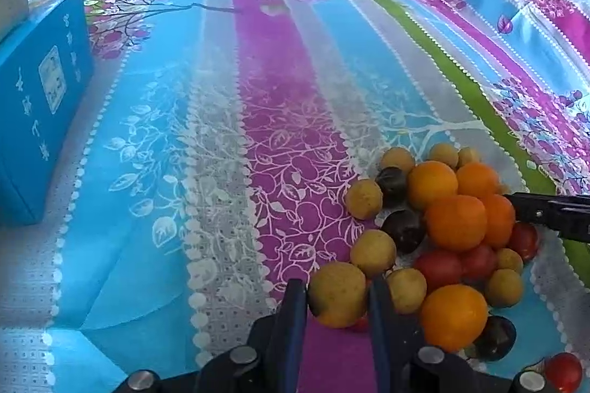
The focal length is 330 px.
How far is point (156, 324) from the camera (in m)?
0.13
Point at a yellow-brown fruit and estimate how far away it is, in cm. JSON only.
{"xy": [336, 294], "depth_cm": 11.8}
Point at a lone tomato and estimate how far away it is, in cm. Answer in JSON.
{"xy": [563, 372], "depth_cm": 14.7}
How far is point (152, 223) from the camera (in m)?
0.15
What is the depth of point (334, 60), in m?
0.32
